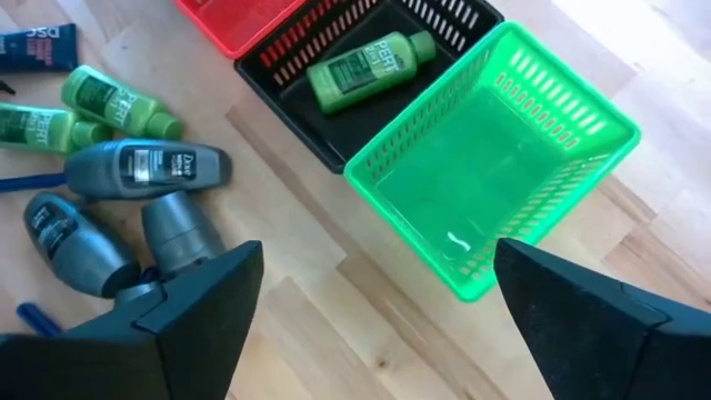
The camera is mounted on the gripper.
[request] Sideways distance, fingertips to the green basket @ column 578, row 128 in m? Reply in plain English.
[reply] It's 0.145 meters right.
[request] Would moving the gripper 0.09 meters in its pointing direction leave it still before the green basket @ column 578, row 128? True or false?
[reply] true
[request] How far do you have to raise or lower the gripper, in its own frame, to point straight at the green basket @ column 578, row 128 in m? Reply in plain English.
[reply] 0.014 meters up.
